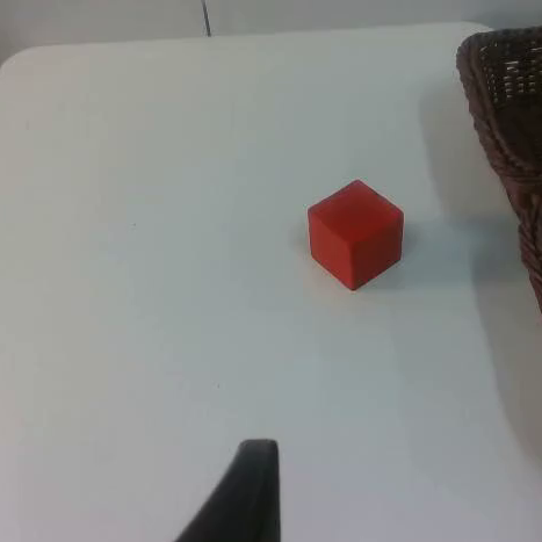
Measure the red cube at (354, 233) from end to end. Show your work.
True size ≈ 7.2 cm
Edges: (315, 259), (396, 207)
Size in the image = √((396 - 315)² + (259 - 207)²) = 96 px
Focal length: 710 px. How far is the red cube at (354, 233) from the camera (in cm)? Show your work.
Distance from the camera = focal length · true size / size in the image = 710 · 7.2 / 96 = 53.2 cm
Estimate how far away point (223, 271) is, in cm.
53.5
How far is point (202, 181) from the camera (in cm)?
60.2
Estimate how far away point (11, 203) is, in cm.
59.7
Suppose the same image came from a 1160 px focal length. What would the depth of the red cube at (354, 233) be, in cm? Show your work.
Distance from the camera = focal length · true size / size in the image = 1160 · 7.2 / 96 = 87.0 cm
